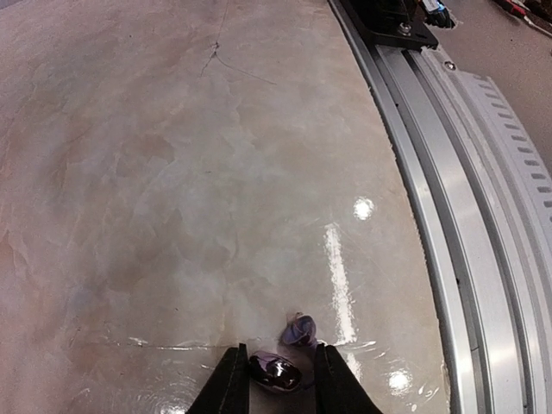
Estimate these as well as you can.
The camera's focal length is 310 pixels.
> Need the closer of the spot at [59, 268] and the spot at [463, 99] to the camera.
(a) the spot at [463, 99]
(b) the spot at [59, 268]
b
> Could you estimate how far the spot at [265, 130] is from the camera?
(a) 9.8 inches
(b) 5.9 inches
b
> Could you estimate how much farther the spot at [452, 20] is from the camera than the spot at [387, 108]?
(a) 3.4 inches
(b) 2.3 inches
a
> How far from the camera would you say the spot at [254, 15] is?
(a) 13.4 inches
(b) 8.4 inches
b
